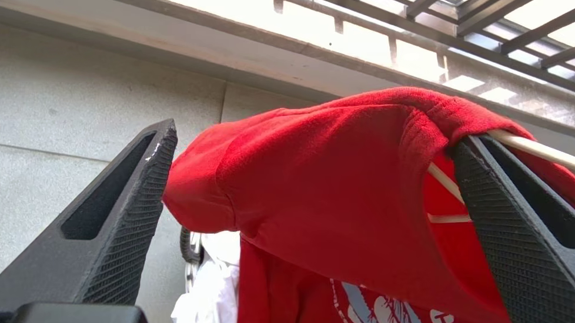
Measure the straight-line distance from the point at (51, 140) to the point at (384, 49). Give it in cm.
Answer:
71.4 centimeters.
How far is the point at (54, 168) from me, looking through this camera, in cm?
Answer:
75.7 centimeters.
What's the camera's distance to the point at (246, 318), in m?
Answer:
0.511 meters.
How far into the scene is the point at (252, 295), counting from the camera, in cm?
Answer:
51.7 centimeters.
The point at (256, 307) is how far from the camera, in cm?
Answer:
51.3 centimeters.
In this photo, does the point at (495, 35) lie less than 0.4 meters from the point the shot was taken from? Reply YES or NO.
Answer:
NO.
